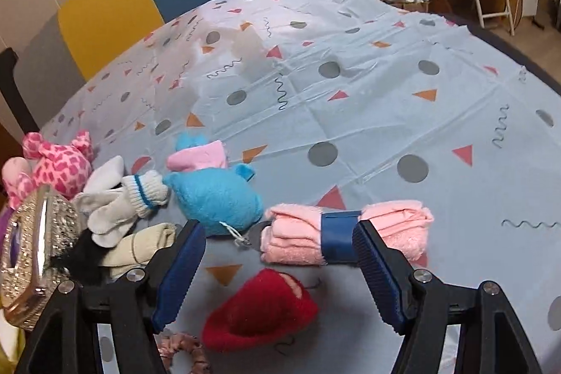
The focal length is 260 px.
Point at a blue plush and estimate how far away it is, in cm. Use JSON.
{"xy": [210, 196], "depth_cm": 19.5}
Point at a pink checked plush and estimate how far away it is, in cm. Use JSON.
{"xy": [63, 167], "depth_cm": 29.7}
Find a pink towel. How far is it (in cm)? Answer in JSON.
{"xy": [210, 154], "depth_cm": 26.3}
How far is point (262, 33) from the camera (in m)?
0.403
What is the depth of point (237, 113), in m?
0.343
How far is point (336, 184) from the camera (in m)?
0.236
